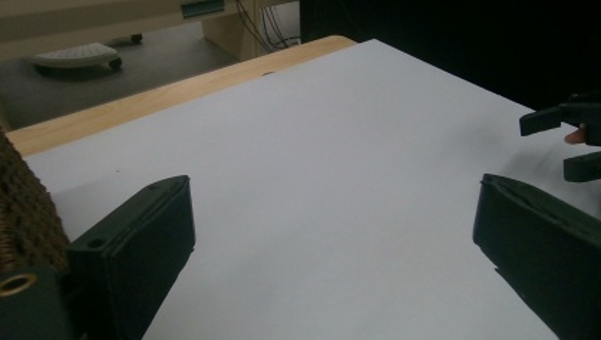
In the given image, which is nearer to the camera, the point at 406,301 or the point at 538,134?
the point at 406,301

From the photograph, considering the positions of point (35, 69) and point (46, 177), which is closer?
point (46, 177)

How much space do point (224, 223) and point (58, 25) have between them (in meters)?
1.30

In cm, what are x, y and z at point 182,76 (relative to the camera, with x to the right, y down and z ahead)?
(-63.5, -50.4, 167.7)

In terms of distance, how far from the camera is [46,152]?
0.36 meters

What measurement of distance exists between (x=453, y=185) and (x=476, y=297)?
0.13 metres

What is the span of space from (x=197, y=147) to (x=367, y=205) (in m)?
0.21

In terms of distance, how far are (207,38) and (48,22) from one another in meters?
1.03

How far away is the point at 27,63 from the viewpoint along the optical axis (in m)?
1.67

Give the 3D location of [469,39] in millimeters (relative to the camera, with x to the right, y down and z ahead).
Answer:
(456, -352, 829)

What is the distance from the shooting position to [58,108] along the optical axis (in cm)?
141.6

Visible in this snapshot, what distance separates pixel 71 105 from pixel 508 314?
1766mm

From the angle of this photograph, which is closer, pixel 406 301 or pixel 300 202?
pixel 406 301

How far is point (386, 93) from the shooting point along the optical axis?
1.629 ft

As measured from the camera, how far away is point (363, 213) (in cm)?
32.1

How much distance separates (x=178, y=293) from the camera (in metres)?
0.25

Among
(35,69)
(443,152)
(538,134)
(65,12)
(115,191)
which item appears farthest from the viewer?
(35,69)

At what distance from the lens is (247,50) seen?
176.5 centimetres

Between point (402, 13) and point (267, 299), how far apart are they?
1009 millimetres

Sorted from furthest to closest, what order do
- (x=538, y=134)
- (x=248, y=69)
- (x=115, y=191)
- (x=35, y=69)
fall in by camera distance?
(x=35, y=69), (x=248, y=69), (x=538, y=134), (x=115, y=191)

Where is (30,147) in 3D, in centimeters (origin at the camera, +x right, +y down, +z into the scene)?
(-33.7, -2.9, 38.7)

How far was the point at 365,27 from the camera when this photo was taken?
1140 millimetres

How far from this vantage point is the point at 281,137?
402 millimetres
